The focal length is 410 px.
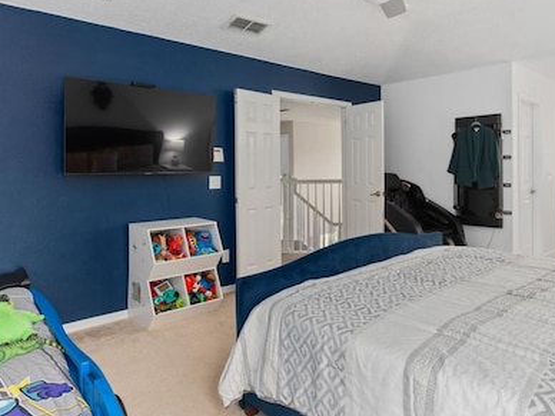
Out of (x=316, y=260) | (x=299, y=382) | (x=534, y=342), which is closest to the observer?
(x=534, y=342)

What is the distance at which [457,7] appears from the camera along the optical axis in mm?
3264

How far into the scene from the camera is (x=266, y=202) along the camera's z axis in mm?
4300

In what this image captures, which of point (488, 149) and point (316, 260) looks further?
point (488, 149)

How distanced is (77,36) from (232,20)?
4.06 ft

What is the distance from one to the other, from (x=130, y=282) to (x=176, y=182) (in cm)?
95

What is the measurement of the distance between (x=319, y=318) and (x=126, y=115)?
2388mm

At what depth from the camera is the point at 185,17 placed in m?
3.31

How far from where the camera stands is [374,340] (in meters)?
1.47

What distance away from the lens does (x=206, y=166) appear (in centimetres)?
372

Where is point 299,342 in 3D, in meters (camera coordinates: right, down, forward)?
(0.09, 0.53, 1.69)

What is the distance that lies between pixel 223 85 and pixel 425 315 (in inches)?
123

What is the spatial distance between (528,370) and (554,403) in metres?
0.12

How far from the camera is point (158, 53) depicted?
359 centimetres

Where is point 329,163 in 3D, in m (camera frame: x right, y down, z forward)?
(1.21, -1.04, 9.17)

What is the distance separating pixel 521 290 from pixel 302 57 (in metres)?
3.28

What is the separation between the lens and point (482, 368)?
123 cm

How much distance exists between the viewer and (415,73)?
496 cm

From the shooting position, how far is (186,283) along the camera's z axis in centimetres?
351

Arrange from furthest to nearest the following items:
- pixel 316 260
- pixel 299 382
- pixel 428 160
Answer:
pixel 428 160
pixel 316 260
pixel 299 382

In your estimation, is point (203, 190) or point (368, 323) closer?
point (368, 323)

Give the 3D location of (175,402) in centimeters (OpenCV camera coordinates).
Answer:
(-54, 102, 229)
